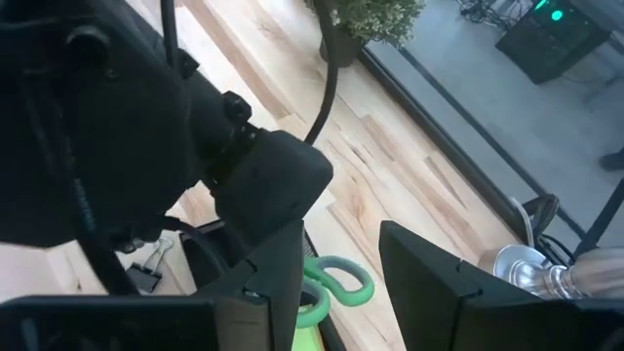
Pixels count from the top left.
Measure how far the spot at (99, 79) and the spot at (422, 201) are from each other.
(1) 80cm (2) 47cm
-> (2)
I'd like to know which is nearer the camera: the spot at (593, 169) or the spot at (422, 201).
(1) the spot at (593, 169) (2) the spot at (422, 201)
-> (2)
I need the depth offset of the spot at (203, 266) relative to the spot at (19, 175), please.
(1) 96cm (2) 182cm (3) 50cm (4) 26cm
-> (4)
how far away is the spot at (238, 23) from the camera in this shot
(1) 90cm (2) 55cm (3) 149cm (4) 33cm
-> (2)
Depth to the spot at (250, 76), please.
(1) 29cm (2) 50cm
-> (2)
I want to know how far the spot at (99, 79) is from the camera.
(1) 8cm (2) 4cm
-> (1)
